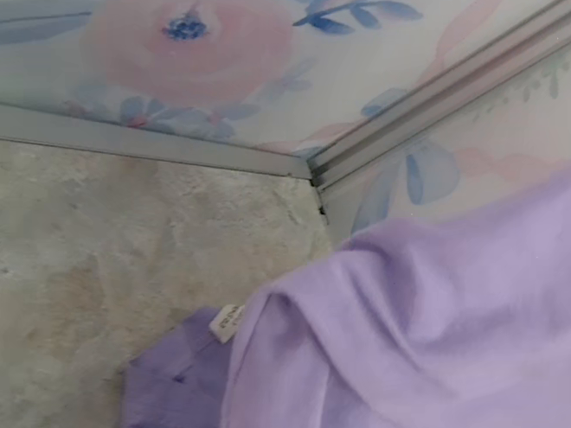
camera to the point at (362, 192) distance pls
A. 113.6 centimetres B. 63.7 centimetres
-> B
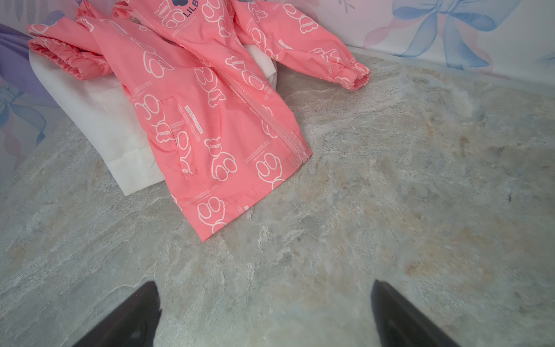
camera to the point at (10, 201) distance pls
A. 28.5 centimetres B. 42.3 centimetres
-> B
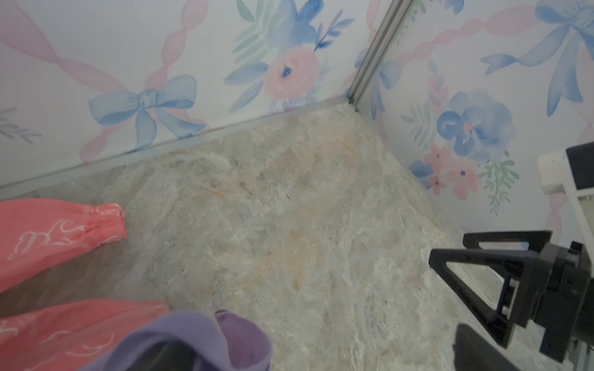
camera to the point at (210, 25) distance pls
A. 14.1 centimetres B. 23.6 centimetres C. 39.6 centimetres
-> C
